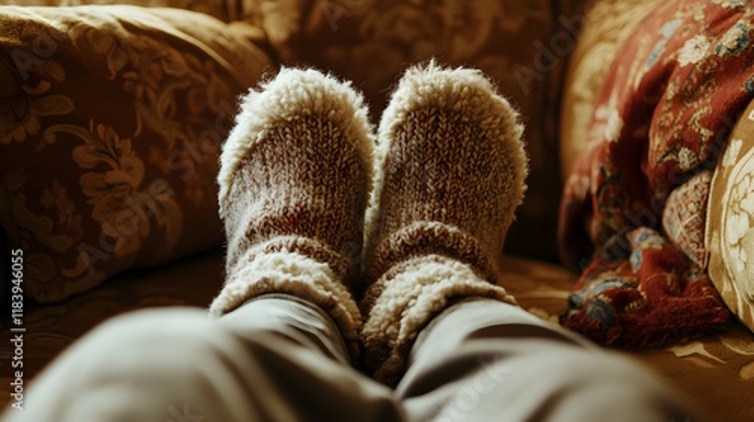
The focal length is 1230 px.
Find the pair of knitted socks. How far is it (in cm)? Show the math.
Position in the image: (371, 202)
Edges: (226, 229), (525, 172)
Apparent span = √((525 − 226)² + (229 − 172)²) = 304 px
Real span ≈ 24.0 cm
Depth = focal length × real span ÷ apparent span = 1230 × 24.0 ÷ 304 = 97.1 cm
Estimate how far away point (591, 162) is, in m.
1.026
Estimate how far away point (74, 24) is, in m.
0.938
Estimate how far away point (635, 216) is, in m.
0.999
